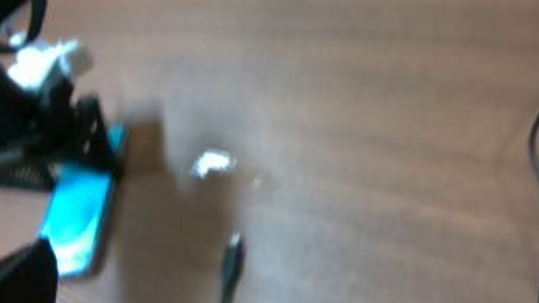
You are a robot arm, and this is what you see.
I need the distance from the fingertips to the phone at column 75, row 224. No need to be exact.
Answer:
40 centimeters away.
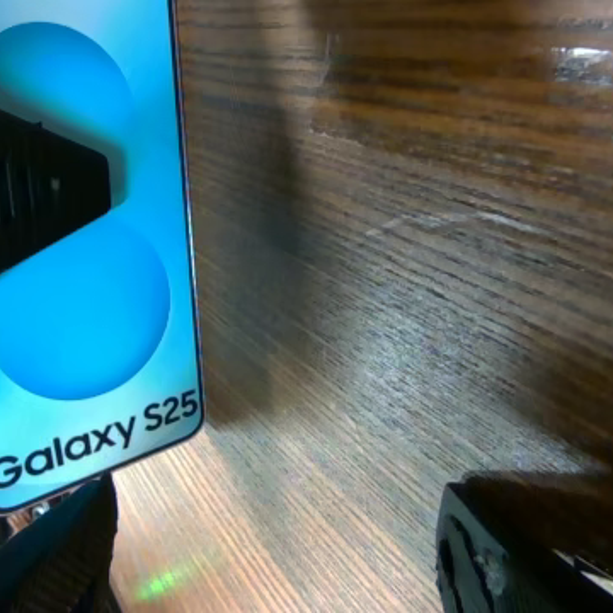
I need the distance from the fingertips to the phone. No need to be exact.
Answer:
7 centimeters away.
